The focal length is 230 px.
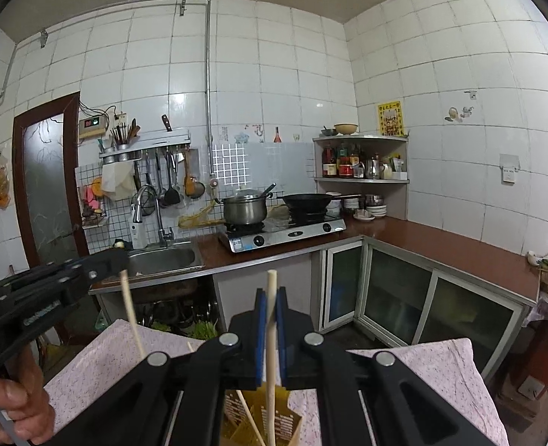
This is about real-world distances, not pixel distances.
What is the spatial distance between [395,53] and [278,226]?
171.0 centimetres

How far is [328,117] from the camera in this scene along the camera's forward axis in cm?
178.7

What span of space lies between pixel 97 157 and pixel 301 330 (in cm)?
161.4

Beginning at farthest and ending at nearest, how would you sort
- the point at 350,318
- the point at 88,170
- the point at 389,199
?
the point at 389,199
the point at 350,318
the point at 88,170

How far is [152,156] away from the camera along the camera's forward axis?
1.25 meters

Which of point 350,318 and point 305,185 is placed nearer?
point 350,318

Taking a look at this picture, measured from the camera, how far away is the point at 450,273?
81.4 cm

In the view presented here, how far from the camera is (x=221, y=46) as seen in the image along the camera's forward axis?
1.31m

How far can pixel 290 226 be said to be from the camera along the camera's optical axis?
1265 millimetres

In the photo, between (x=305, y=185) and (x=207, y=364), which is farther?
(x=305, y=185)

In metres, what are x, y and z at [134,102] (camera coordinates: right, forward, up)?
(-0.897, 1.166, 0.796)

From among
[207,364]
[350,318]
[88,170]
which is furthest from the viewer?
[350,318]

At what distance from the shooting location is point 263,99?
1.53m

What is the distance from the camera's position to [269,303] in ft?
0.38

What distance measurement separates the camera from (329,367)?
6.2 cm

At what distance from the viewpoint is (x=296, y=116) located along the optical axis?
1.67m

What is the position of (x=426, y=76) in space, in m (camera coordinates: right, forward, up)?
(1.107, 1.154, 1.076)

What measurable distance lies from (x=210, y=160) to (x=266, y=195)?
493mm

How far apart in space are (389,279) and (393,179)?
72.6cm

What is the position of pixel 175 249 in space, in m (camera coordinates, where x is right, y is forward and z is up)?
(-0.584, 1.281, -0.152)

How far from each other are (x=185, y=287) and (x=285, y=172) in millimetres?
1090

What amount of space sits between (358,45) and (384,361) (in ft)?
8.02

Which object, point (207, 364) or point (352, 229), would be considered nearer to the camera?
point (207, 364)
